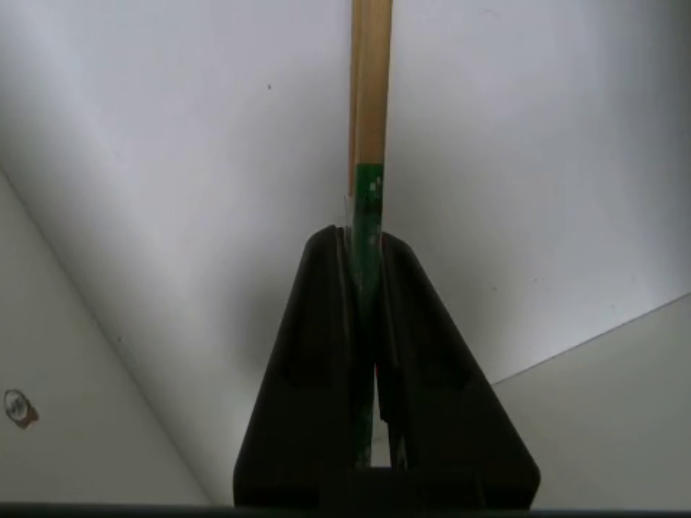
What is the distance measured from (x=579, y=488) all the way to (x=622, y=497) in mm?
12

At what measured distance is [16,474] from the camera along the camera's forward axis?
111 mm

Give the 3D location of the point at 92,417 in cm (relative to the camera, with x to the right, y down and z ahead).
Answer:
(-8.2, 5.2, 14.9)

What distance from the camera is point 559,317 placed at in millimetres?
187

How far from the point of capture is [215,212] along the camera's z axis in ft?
0.544

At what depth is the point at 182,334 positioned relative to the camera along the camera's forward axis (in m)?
0.178

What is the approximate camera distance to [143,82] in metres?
0.152

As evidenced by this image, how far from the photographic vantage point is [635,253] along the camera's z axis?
0.182m

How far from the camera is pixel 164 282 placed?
17.1 cm

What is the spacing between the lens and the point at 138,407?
0.177 metres

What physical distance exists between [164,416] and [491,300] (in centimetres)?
13.7

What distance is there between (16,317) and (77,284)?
35mm

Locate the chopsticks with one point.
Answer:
(369, 87)

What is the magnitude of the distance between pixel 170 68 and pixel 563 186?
142 mm

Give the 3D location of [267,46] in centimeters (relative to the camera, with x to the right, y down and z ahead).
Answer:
(-2.6, -6.9, 15.2)

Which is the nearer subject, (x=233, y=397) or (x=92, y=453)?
(x=92, y=453)
